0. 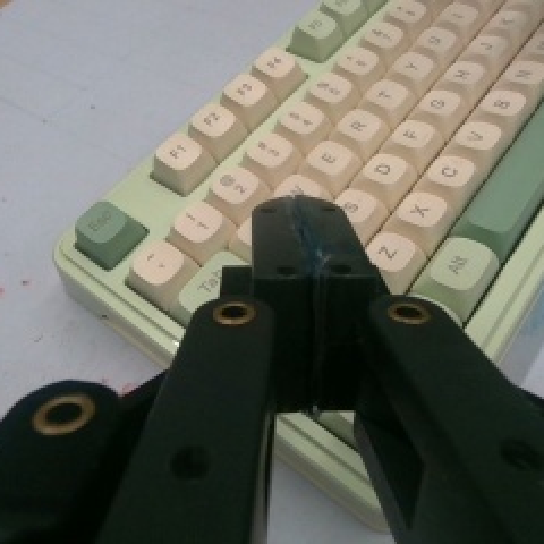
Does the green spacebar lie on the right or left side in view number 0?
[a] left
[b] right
b
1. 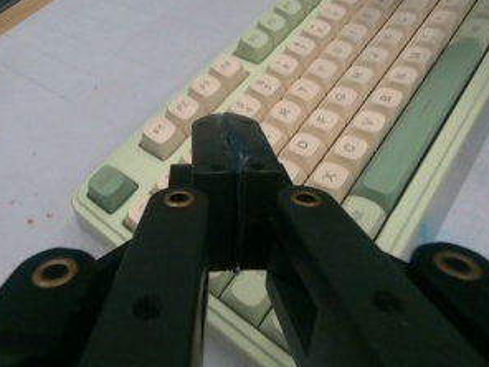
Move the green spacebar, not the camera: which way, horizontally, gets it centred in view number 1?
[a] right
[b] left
b
